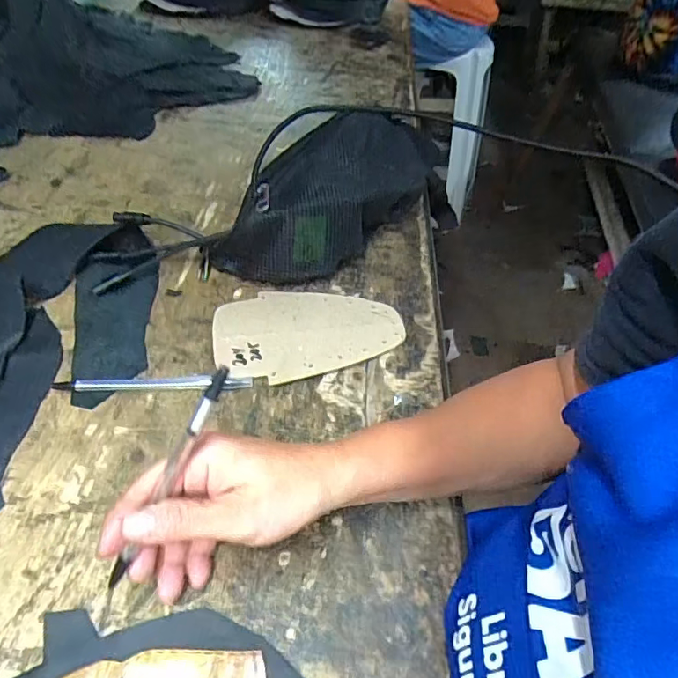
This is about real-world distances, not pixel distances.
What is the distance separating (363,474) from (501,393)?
0.116 m

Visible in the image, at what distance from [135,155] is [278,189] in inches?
11.56

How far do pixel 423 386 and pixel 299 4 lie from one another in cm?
88.7

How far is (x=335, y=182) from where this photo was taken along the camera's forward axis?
1.539ft

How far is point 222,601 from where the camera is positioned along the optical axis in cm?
30.3

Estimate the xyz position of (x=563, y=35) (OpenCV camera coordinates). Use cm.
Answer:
(100.7, -136.1, 230.2)

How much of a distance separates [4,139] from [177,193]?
0.231m

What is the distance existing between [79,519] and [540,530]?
0.276m

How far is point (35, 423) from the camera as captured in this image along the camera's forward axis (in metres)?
0.374

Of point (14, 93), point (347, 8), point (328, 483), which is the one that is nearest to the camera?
point (328, 483)

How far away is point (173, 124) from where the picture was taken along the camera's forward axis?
0.693m

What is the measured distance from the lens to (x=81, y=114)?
2.197ft

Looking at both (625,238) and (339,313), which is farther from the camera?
(625,238)

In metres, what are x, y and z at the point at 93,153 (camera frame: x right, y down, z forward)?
(-0.293, -0.222, 0.623)

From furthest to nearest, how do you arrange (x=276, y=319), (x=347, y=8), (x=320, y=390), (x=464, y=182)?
(x=464, y=182)
(x=347, y=8)
(x=276, y=319)
(x=320, y=390)

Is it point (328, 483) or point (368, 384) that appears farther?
point (368, 384)

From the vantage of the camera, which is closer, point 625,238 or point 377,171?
point 377,171

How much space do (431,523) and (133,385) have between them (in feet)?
0.791

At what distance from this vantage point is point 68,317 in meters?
0.445

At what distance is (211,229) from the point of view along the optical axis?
551mm

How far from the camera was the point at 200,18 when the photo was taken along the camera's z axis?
97.4 cm

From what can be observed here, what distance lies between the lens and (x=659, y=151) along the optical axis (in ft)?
4.137

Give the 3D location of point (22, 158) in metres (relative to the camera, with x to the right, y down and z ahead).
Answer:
(-0.367, -0.209, 0.606)
